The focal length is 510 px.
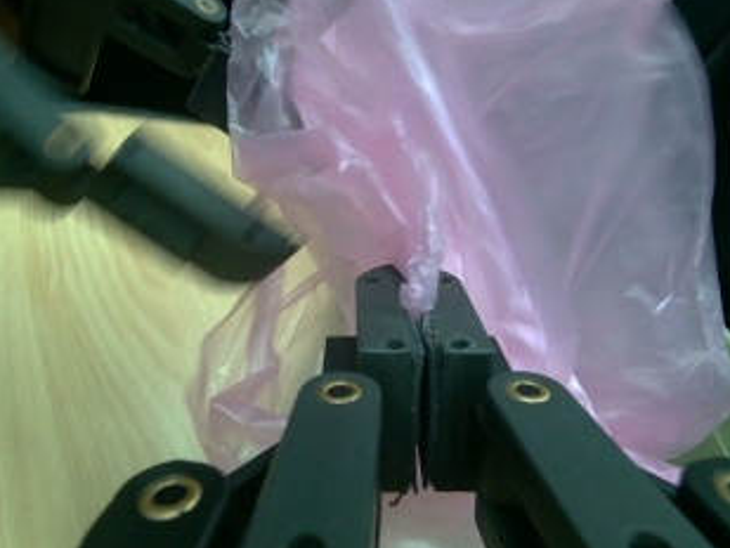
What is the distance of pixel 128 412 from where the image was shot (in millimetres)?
298

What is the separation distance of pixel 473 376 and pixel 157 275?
34.4 cm

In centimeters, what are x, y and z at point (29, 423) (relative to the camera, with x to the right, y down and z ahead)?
(-17.9, 8.0, 27.1)

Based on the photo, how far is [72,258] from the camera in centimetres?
35.6

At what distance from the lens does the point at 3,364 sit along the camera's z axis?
0.286 metres

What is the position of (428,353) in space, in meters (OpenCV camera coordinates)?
(0.010, 0.013, 0.083)

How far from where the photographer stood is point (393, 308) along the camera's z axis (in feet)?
0.302

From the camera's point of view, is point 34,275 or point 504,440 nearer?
point 504,440

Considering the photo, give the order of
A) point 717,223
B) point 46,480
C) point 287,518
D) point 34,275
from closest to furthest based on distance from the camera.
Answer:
1. point 287,518
2. point 46,480
3. point 34,275
4. point 717,223

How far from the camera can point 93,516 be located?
0.255 m

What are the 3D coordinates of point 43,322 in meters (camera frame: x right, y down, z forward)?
(-0.199, 0.030, 0.314)

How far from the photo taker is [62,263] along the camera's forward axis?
1.149ft

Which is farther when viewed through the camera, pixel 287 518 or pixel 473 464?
pixel 473 464

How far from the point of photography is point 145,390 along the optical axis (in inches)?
12.26

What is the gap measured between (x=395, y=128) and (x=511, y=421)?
74mm

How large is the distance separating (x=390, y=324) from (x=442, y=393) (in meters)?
0.014

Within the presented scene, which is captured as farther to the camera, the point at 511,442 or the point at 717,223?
the point at 717,223

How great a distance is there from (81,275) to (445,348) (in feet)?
1.115

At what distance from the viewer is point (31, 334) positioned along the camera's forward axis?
0.305 m

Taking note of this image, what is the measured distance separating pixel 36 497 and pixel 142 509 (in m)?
0.254

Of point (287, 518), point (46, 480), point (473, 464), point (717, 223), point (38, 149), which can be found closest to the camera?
point (287, 518)

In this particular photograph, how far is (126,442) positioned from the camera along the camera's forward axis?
285mm
